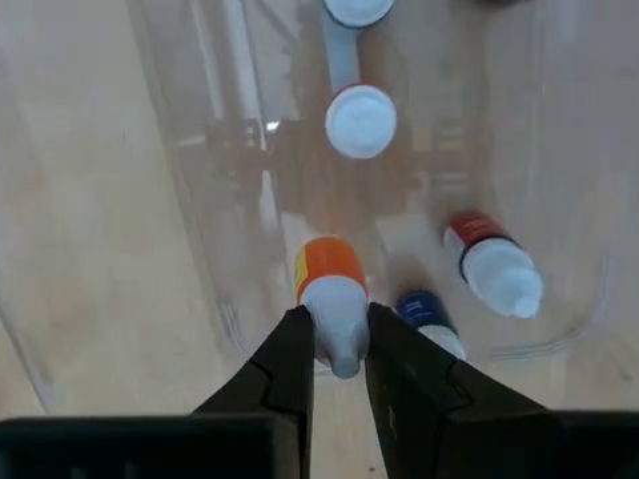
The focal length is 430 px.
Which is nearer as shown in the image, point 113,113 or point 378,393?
point 378,393

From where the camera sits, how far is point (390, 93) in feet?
0.442

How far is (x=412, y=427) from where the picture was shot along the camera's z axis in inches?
2.77

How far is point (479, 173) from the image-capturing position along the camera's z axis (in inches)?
5.66

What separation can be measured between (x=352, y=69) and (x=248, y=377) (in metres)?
0.100

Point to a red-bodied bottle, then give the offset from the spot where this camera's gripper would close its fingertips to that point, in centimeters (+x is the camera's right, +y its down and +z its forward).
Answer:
(490, 266), offset (4.4, -1.3, 1.2)

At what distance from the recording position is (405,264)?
0.514ft

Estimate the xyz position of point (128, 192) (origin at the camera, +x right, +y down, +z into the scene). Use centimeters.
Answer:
(-6.8, -1.7, 15.0)

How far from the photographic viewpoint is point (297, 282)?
0.374 feet

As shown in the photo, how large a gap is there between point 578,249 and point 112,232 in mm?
166

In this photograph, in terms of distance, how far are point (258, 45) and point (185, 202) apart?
0.190ft

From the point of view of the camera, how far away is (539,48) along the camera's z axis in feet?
0.425

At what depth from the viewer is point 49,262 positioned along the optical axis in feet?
0.531

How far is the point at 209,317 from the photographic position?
168mm

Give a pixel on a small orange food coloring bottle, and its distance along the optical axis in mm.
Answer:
(329, 270), 106 mm

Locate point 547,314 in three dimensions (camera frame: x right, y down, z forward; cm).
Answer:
(8.4, 2.8, 16.3)

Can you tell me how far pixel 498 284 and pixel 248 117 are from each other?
9.0 cm

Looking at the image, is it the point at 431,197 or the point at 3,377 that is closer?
the point at 431,197
